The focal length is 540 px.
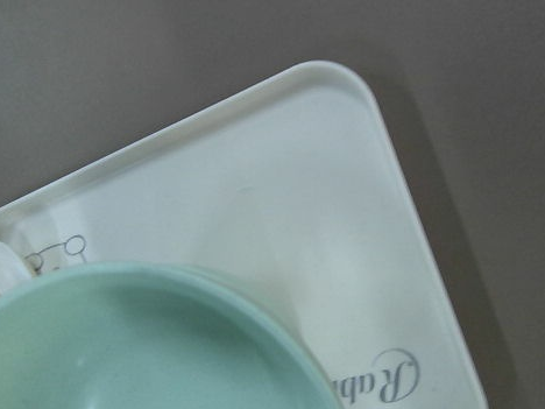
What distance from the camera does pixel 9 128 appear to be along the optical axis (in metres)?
0.385

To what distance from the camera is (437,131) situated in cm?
26.3

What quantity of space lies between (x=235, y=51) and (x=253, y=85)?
0.87 inches

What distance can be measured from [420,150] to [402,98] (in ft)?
0.093

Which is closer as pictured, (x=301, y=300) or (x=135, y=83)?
(x=301, y=300)

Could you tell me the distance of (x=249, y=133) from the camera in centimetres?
30.4

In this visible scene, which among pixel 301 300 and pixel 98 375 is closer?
pixel 98 375

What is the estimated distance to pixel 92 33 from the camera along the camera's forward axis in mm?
347

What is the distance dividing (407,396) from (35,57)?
12.39 inches

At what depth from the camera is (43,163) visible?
0.374 metres

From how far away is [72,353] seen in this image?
0.214 meters

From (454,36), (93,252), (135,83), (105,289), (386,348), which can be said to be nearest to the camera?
(105,289)

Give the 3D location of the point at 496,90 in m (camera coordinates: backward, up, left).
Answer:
(-0.249, 0.054, -0.107)

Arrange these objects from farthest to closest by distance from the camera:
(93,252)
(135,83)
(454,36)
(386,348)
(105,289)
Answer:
(93,252)
(135,83)
(386,348)
(454,36)
(105,289)

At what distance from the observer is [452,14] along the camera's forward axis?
0.255 meters

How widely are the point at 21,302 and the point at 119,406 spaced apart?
0.177 feet

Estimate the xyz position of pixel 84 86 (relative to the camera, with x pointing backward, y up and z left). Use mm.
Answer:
(-354, 75, 120)

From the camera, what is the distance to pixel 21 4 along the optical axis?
0.370 m

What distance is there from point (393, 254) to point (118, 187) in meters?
0.178

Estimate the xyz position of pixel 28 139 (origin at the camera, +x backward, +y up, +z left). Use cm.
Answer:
(-37.8, 4.4, 16.5)

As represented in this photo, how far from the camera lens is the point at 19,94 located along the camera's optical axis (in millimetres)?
378

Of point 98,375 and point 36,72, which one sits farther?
point 36,72

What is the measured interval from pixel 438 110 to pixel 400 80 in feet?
0.081
